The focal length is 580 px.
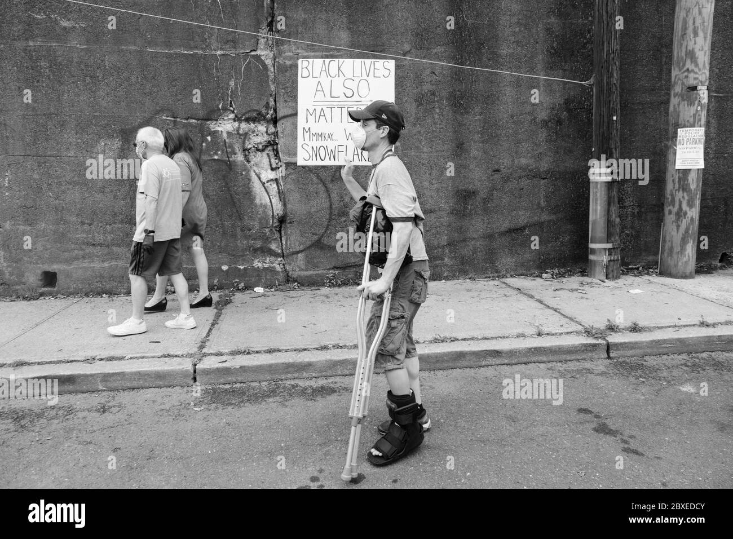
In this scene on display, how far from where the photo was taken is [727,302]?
5.93 metres

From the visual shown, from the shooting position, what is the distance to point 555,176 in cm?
725

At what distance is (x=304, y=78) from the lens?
6758 millimetres

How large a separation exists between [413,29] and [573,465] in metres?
5.36

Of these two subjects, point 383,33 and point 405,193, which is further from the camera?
point 383,33

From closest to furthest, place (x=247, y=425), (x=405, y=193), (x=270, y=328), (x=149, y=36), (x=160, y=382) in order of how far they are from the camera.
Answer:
(x=405, y=193)
(x=247, y=425)
(x=160, y=382)
(x=270, y=328)
(x=149, y=36)

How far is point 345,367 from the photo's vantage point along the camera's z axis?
471 centimetres

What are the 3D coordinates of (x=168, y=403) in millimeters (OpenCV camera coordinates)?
(-1440, 973, 4219)

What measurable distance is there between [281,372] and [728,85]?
6.68m

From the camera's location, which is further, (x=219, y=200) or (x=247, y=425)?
(x=219, y=200)

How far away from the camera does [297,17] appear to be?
22.0ft

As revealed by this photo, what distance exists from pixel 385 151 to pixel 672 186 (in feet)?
16.1

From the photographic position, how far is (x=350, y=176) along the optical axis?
3.48 m

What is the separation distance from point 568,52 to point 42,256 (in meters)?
6.68

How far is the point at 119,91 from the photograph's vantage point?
21.5ft

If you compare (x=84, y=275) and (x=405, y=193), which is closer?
(x=405, y=193)

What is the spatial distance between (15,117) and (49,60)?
0.74 m

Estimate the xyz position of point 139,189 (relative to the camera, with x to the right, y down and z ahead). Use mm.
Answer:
(-2012, -712, 5148)

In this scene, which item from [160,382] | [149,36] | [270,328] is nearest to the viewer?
[160,382]

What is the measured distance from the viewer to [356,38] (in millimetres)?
6781

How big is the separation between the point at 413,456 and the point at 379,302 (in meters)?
0.92

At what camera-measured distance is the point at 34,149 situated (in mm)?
6531
